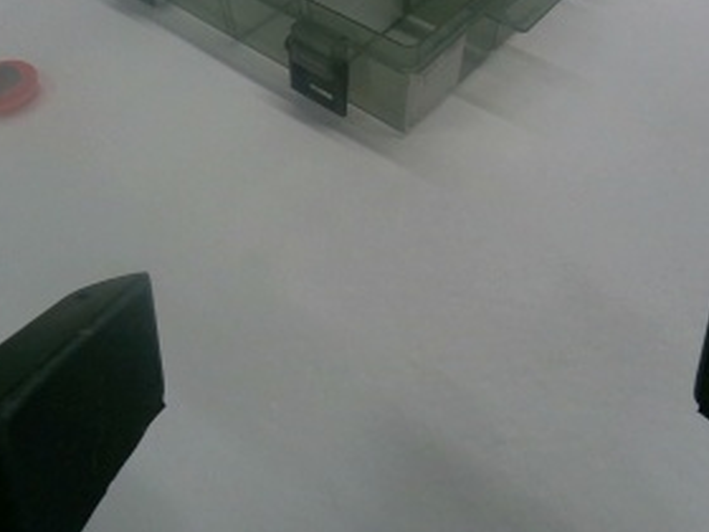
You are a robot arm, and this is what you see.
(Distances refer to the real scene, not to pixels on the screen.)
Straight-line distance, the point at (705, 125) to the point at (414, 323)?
0.151 m

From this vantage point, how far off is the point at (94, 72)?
0.243 m

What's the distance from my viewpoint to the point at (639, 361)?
0.166 m

